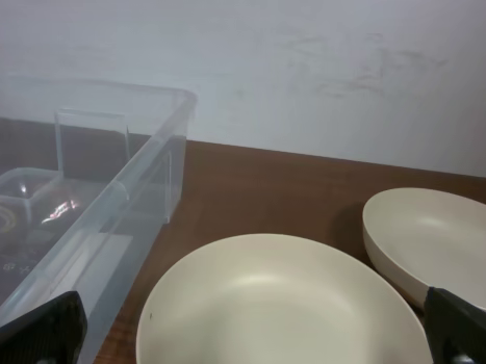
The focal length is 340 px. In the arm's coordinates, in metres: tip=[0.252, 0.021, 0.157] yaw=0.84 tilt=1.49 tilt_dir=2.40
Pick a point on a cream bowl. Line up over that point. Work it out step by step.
Cream bowl: pixel (276, 311)
Going straight down, the gripper lands: below the image
Offset right in the image ≈ 0.041 m
Offset up in the image ≈ 0.147 m
Image right, in the arm's axes = (cos(yaw), sin(yaw)) = (cos(0.84), sin(0.84)) = (0.667, 0.745)
Image up, in the arm's axes = (-sin(yaw), cos(yaw)) = (-0.745, 0.667)
Move = offset right × image right + offset up × image up = 0.041 × (0.667, 0.745) + 0.147 × (-0.745, 0.667) = (-0.082, 0.129) m
New position = tip + move = (0.252, 0.021) + (-0.082, 0.129) = (0.170, 0.150) m
Length of the move = √((-0.082)² + 0.129²) = 0.153 m
Lined up before the move (within 0.02 m)? 0.153 ≥ 0.02, so no
